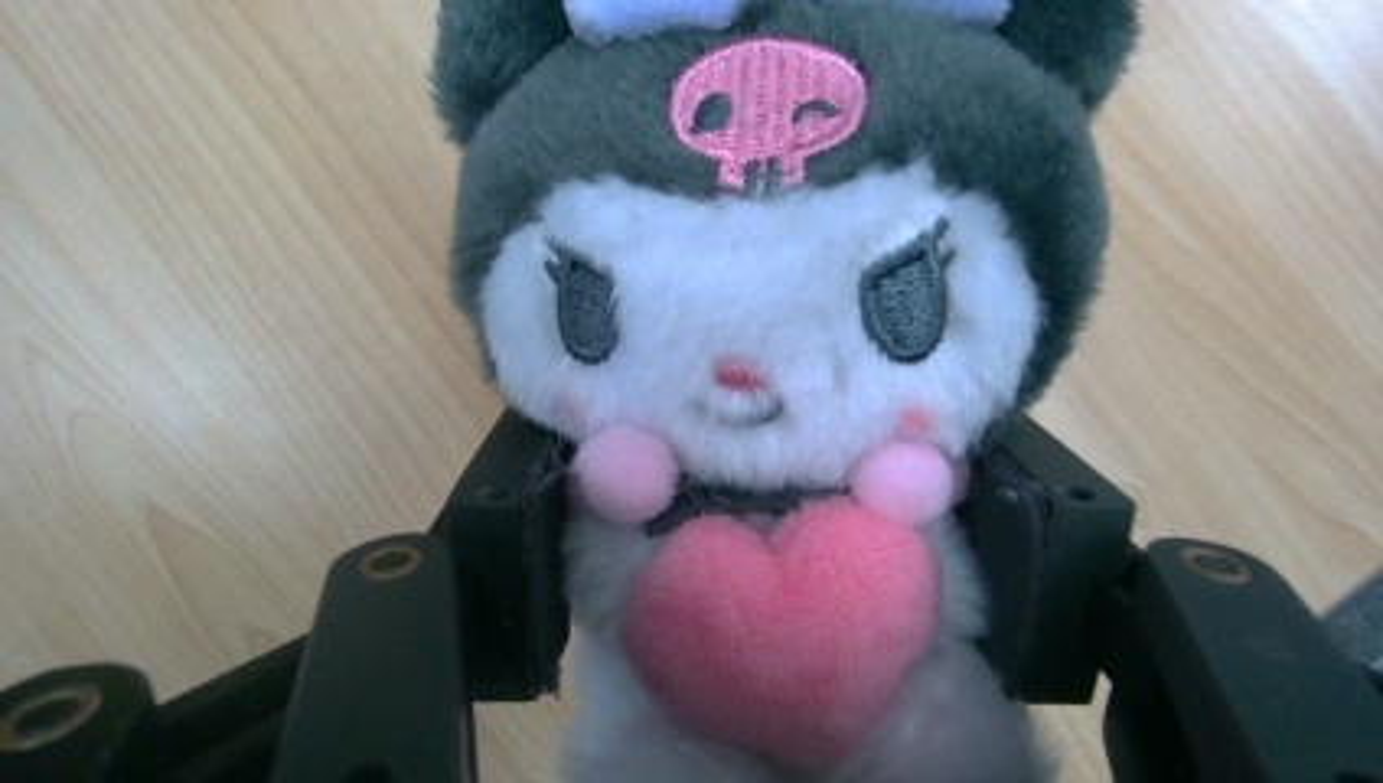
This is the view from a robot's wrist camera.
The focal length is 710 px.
**Question:** Would a computed width ratio of the pink stitched skull over the puffy pink heart above one be a mistake?
**Answer:** Yes

**Question:** In a largest-first ranking, would it be wrong to place the puffy pink heart behind the pink stitched skull?
**Answer:** Yes

**Question:** Trimming the image upward from its lower edge, which of the plush toy or the puffy pink heart is the last to be trimmed off?
**Answer:** The plush toy

